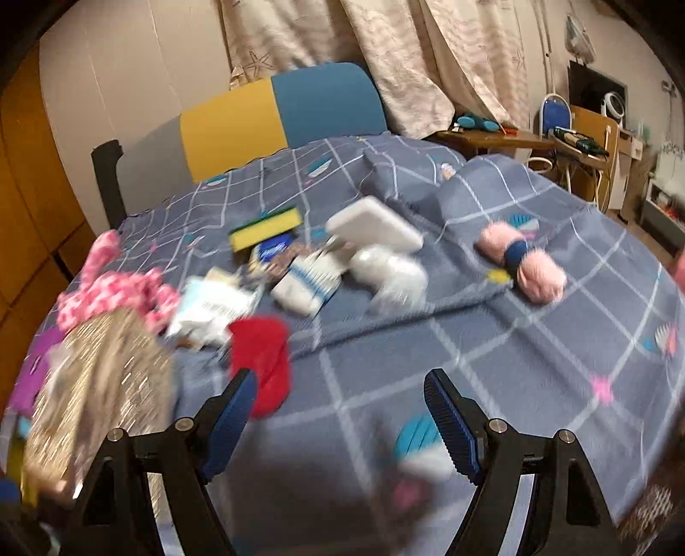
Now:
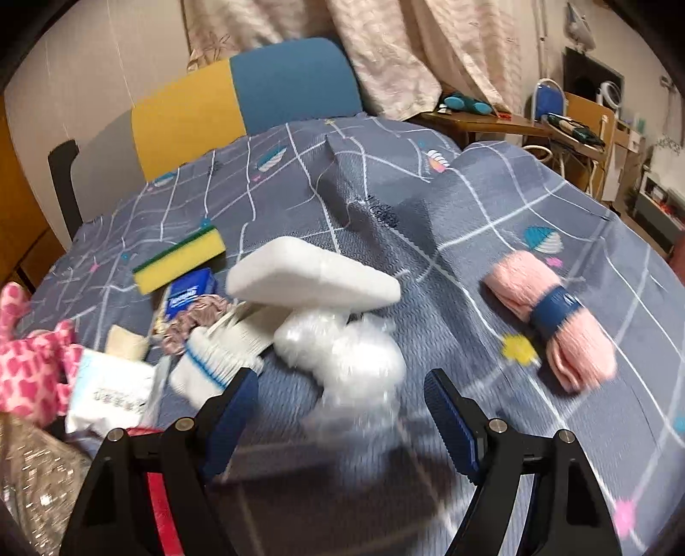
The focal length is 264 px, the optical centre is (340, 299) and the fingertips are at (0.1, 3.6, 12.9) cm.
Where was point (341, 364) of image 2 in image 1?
[393, 270]
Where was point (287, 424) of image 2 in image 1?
[356, 311]
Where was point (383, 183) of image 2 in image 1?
[409, 186]
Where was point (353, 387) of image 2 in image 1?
[400, 281]
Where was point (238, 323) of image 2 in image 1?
[326, 255]
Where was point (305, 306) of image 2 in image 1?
[369, 243]
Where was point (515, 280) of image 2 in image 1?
[493, 237]
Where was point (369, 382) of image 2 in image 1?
[409, 279]
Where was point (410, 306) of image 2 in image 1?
[429, 253]
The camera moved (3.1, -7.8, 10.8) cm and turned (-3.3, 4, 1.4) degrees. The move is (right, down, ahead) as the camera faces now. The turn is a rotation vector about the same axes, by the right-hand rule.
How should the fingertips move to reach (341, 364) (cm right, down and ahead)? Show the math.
Match in image 1: (393, 270)
Lens distortion: small
Without the rotation = (393, 270) rotated by (3.3, -4, -1.4) degrees = (374, 254)
Shift in y = 254 - 364 = -110 px
Pixels from centre = 254 - 299 = -45 px
Depth = (focal length * move down - pixels from centre * move ahead) / shift = (264 * (-7.8) - (-45) * 10.8) / (-110) = (-2059.2 - (-486)) / (-110) = -1573.2 / (-110) = 14.3 cm
Right of the camera = (x - centre x) * depth / focal length = (341 - 340) * 14.3 / 264 = 0.1 cm
Down from the camera = (y - centre y) * depth / focal length = (364 - 299) * 14.3 / 264 = 3.5 cm
From the fingertips = (right, down, depth) - fingertips = (0.1, 3.5, 14.3) - (0.1, 3.6, 12.9) = (0.0, -0.1, 1.4) cm
Is that point where the fingertips would close? maybe
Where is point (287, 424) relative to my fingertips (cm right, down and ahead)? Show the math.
Match in image 1: (356, 311)
Lens distortion: too large to triangulate
Depth ≈ 14.5 cm
Right of the camera ≈ -3.2 cm
Down from the camera ≈ 7.6 cm
From the fingertips = (right, down, depth) - fingertips = (-3.2, 7.6, 14.5) - (0.1, 3.6, 12.9) = (-3.3, 4.0, 1.6) cm
Is that point where the fingertips would close? no
